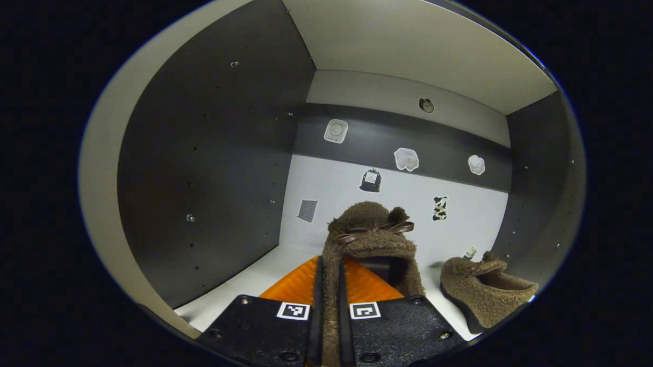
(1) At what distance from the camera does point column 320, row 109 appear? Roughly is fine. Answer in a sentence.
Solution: In camera coordinates, point column 320, row 109 has a depth of 29 cm.
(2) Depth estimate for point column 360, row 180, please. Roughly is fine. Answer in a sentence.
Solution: From the lens, point column 360, row 180 is about 28 cm away.
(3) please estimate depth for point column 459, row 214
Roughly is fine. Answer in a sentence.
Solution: The depth at point column 459, row 214 is 24 cm.
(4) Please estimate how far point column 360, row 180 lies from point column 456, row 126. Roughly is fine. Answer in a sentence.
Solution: Point column 456, row 126 lies at a distance from point column 360, row 180 of about 22 cm.
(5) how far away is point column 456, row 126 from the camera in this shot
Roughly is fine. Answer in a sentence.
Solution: Measured from the camera, point column 456, row 126 is 24 cm away.
